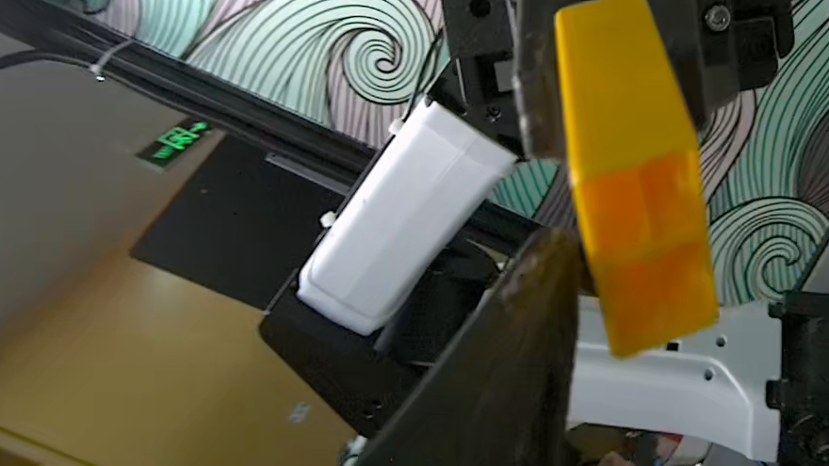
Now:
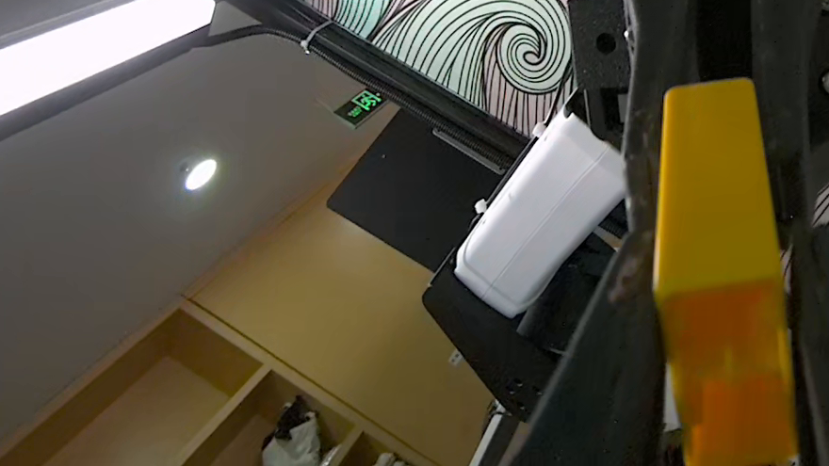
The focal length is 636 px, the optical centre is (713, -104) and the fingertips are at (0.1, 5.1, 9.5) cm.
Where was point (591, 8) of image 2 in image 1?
out of view
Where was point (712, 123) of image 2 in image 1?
[610, 30]
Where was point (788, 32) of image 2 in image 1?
out of view
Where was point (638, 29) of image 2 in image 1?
out of view
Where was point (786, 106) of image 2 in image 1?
[678, 19]
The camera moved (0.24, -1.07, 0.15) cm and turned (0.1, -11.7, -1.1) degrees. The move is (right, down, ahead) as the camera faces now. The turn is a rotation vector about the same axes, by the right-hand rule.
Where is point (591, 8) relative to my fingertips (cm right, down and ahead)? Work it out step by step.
Match in image 1: out of view, so can't triangulate
Estimated depth ≈ 20.1 cm
Right of the camera ≈ -3.9 cm
Down from the camera ≈ 3.3 cm
From the fingertips = (right, down, depth) − fingertips = (-3.9, 3.3, 20.1) − (0.1, 5.1, 9.5) = (-4.0, -1.8, 10.6) cm
Would closing now pinch that exact spot? no
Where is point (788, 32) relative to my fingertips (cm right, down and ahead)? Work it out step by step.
Match in image 1: out of view, so can't triangulate
Estimated depth ≈ 14.3 cm
Right of the camera ≈ 1.7 cm
Down from the camera ≈ 2.8 cm
From the fingertips = (right, down, depth) − fingertips = (1.7, 2.8, 14.3) − (0.1, 5.1, 9.5) = (1.6, -2.3, 4.8) cm
Would closing now pinch that exact spot? no
